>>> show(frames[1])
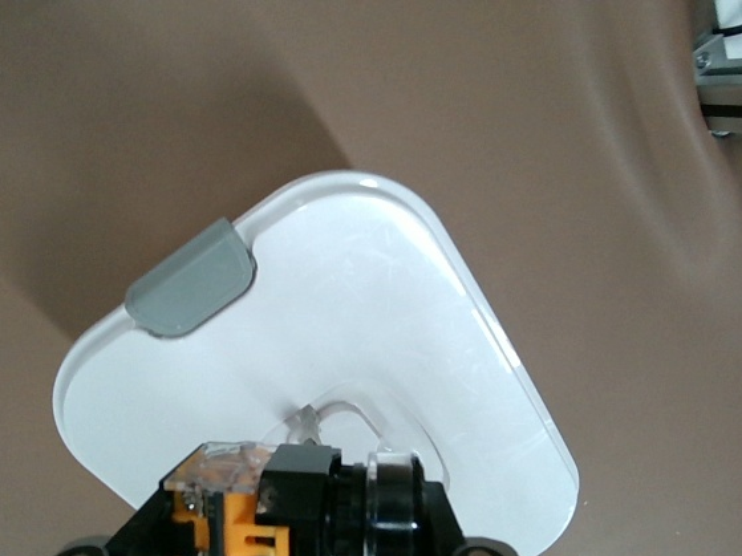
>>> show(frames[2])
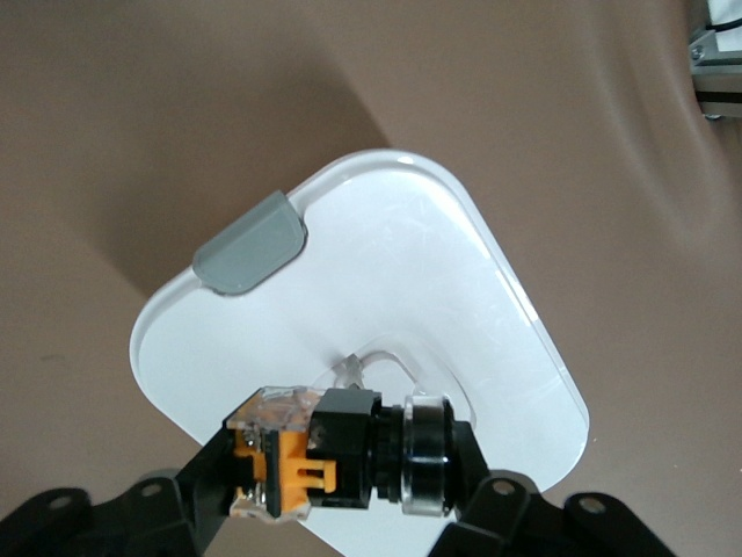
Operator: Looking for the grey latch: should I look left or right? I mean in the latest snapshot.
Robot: Left
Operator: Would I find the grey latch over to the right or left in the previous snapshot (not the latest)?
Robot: Left
